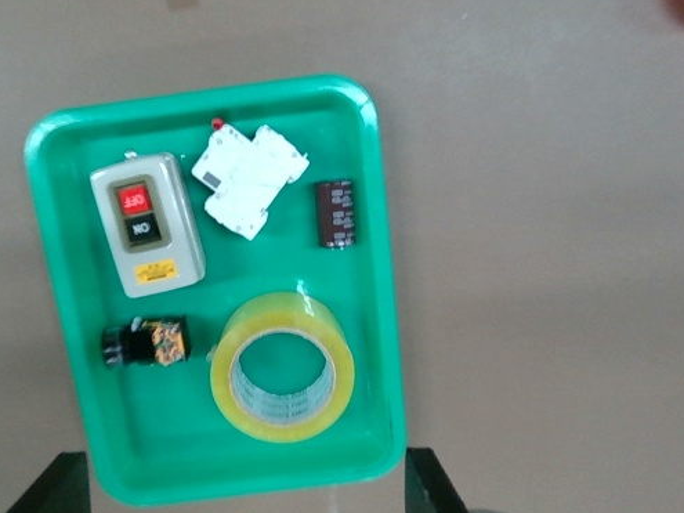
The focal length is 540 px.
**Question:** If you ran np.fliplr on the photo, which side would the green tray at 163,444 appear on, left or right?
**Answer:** Right.

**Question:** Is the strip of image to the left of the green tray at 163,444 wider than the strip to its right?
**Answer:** No.

